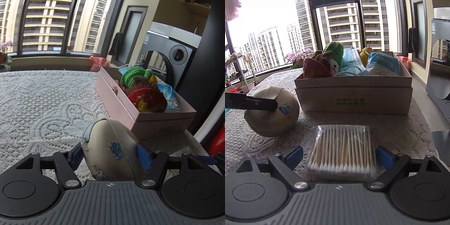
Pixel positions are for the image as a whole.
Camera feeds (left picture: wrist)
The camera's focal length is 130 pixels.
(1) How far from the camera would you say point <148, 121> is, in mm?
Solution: 211
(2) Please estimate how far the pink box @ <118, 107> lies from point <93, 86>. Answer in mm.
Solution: 156
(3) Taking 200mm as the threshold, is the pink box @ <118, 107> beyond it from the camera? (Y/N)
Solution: Y
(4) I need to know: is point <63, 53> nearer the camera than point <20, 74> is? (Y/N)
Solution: N
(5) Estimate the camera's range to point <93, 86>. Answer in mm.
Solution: 369
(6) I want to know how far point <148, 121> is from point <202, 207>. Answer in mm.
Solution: 179
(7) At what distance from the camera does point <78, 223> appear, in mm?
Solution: 35
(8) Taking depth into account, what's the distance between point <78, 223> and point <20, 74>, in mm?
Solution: 418
